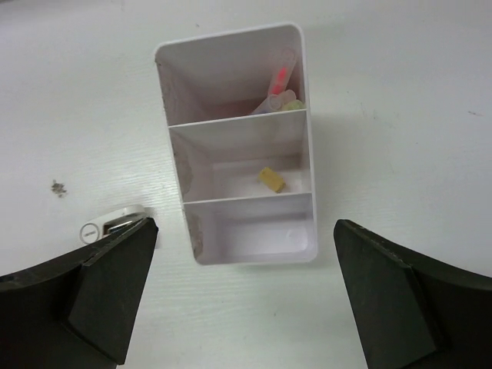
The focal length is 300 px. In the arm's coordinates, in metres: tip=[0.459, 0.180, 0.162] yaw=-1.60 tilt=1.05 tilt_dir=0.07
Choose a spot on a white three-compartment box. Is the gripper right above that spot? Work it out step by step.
White three-compartment box: at (214, 77)
Spot straight below the gripper: (270, 233)
Offset right in the picture ≈ -0.032 m
Offset up in the picture ≈ 0.114 m
Picture right, in the arm's axes = (cos(yaw), sin(yaw)) = (cos(-1.60), sin(-1.60)) = (-0.029, -1.000)
Picture up, in the arm's axes = (-sin(yaw), cos(yaw)) = (1.000, -0.029)
Move = offset right × picture right + offset up × picture up = -0.032 × (-0.029, -1.000) + 0.114 × (1.000, -0.029) = (0.115, 0.029) m
Goal = tip + move = (0.459, 0.180) + (0.115, 0.029) = (0.574, 0.209) m
Distance to move = √(0.115² + 0.029²) = 0.119 m
Lined up (within 0.02 m)? 0.119 ≥ 0.02, so no
